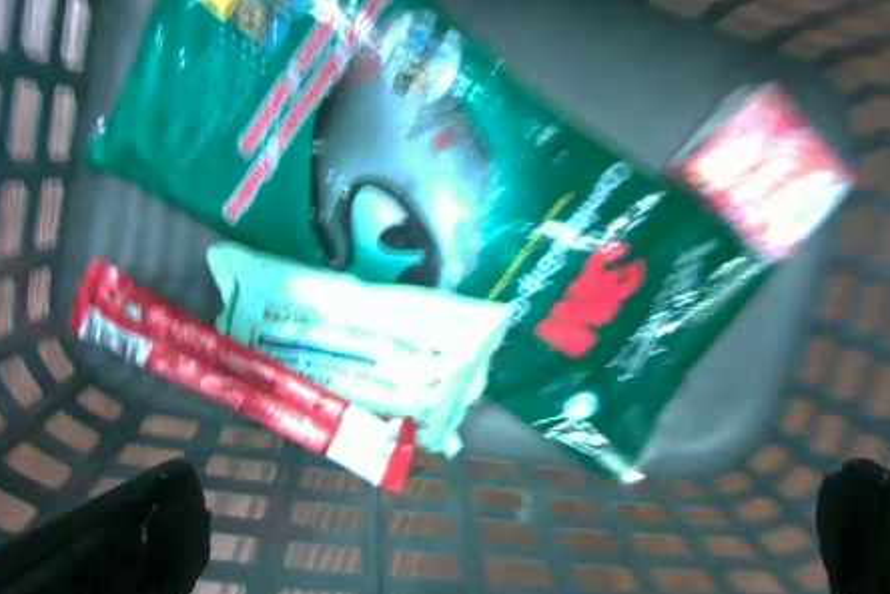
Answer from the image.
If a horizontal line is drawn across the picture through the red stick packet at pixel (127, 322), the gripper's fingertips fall below it.
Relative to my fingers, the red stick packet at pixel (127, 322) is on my left.
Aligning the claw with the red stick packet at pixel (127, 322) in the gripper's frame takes 160 mm to the left and 65 mm down.
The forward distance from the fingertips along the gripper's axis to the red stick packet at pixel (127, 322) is 154 mm.
